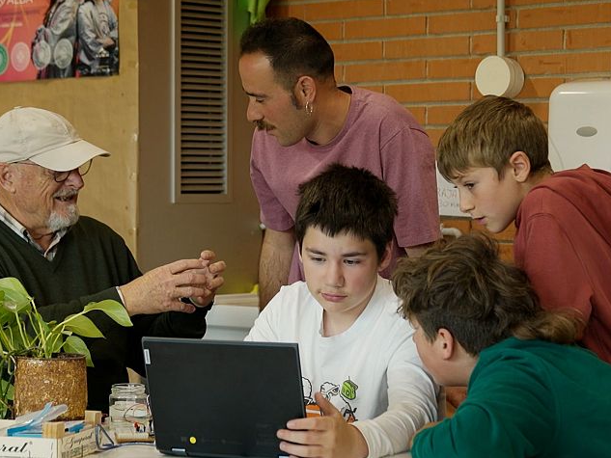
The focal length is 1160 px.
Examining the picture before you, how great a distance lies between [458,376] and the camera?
2001 millimetres

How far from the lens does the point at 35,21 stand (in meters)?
4.49

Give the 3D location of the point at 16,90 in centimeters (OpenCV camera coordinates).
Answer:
(-114, -55, 458)

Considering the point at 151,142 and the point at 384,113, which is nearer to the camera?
the point at 384,113

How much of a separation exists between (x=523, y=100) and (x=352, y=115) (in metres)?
1.33

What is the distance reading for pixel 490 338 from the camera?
1.94 m

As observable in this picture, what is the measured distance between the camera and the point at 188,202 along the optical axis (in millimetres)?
4340

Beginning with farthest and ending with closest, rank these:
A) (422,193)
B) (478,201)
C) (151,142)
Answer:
(151,142), (422,193), (478,201)

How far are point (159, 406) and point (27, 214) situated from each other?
1.05 m

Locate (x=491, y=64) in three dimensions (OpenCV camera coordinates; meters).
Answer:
(0.64, -0.57, 3.99)

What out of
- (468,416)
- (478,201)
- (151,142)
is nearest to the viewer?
(468,416)

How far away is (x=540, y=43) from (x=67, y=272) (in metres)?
1.96

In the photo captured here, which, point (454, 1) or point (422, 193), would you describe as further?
point (454, 1)

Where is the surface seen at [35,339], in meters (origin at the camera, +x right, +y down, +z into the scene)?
(-0.50, 0.21, 2.15)

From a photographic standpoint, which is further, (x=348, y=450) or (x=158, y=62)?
(x=158, y=62)

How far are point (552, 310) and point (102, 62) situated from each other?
2.70 m

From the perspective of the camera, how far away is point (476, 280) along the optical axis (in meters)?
1.95

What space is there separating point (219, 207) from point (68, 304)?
191 cm

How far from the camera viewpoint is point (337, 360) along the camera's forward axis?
7.54 ft

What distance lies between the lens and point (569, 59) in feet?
13.1

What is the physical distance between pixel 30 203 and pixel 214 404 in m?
1.13

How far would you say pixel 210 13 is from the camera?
4385mm

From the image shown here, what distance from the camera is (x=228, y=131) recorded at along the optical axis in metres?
4.43
